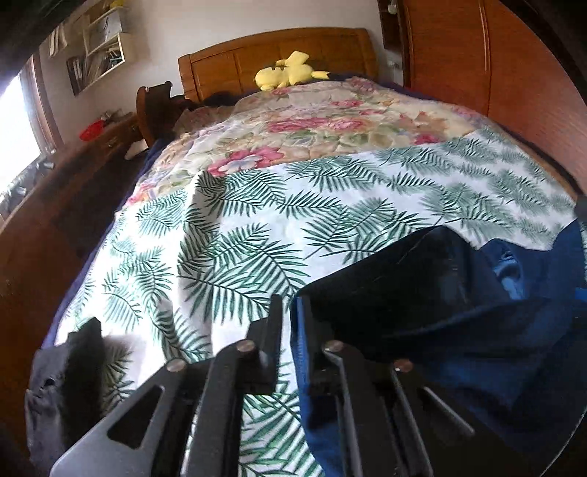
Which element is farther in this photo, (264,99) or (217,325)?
(264,99)

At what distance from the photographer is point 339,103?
0.930 m

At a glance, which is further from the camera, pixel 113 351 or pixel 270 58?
pixel 270 58

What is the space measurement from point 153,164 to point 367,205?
0.798m

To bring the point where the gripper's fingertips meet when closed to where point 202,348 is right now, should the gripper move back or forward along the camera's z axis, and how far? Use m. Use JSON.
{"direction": "forward", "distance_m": 0.076}

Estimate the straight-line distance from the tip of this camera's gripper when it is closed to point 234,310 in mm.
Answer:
133

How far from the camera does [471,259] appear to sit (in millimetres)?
207

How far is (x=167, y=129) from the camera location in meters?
0.939

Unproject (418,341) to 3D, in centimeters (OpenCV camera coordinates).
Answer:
(11.0, 8.4, 15.9)

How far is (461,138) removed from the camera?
0.469 m

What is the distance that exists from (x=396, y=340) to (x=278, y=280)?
5.93 inches

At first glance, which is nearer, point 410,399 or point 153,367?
point 410,399

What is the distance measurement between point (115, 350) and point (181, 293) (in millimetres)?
126

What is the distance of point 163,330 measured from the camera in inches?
8.53

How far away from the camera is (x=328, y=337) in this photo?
82mm

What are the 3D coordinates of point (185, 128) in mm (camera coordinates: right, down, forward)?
(-557, -609, 973)

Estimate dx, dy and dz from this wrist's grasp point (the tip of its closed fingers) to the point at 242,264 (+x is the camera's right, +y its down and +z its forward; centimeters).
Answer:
(-6.4, -0.9, 16.1)

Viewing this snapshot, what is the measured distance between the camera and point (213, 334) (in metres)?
0.221

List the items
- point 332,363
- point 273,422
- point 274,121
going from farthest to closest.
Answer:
1. point 274,121
2. point 273,422
3. point 332,363

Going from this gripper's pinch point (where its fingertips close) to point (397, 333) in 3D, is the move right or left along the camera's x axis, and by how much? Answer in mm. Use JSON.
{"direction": "right", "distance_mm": 90}

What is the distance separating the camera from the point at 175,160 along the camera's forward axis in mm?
676

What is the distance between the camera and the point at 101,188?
872 mm

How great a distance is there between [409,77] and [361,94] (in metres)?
0.518

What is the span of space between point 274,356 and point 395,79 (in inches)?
78.85

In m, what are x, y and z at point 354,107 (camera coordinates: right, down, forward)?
(0.275, -0.596, 0.825)

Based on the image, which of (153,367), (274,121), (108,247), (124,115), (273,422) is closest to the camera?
(273,422)

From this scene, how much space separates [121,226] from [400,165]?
2.130ft
